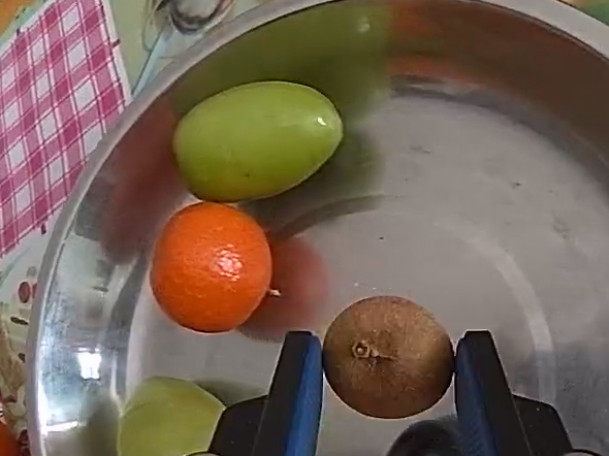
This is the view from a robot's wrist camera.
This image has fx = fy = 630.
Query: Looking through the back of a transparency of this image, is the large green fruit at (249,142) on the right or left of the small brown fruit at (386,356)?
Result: Right.
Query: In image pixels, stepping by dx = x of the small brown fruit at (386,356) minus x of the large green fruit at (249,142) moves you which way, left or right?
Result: Right.
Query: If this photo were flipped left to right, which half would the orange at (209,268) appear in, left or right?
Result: Right.
